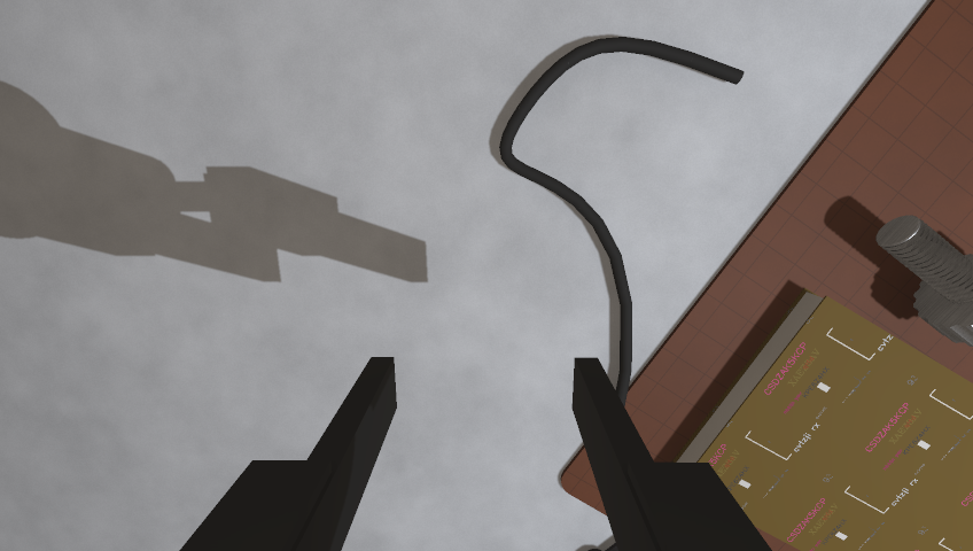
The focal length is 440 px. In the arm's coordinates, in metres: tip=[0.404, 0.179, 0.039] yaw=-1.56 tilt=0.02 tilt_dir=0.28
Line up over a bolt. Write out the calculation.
Bolt: at (938, 272)
Going straight down, the gripper lands at: (488, 307)
Offset right in the picture ≈ 0.226 m
Offset up in the picture ≈ 0.029 m
Picture right, in the arm's axes = (cos(yaw), sin(yaw)) = (cos(-1.56), sin(-1.56)) = (0.011, -1.000)
Picture up, in the arm's axes = (-sin(yaw), cos(yaw)) = (1.000, 0.011)
Move = offset right × picture right + offset up × picture up = 0.226 × (0.011, -1.000) + 0.029 × (1.000, 0.011) = (0.031, -0.226) m
New position = tip + move = (0.404, 0.179) + (0.031, -0.226) = (0.435, -0.047) m
Distance to move = √(0.031² + (-0.226)²) = 0.228 m
Lined up already (within 0.02 m)? 0.228 ≥ 0.02, so no
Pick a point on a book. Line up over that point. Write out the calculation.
Book: at (845, 437)
Going straight down, the gripper lands at: (488, 307)
Offset right in the picture ≈ 0.208 m
Offset up in the picture ≈ -0.072 m
Picture right, in the arm's axes = (cos(yaw), sin(yaw)) = (cos(-1.56), sin(-1.56)) = (0.011, -1.000)
Picture up, in the arm's axes = (-sin(yaw), cos(yaw)) = (1.000, 0.011)
Move = offset right × picture right + offset up × picture up = 0.208 × (0.011, -1.000) + (-0.072) × (1.000, 0.011) = (-0.070, -0.209) m
New position = tip + move = (0.404, 0.179) + (-0.070, -0.209) = (0.334, -0.030) m
Distance to move = √((-0.070)² + (-0.209)²) = 0.220 m
Lined up already (within 0.02 m)? 0.220 ≥ 0.02, so no
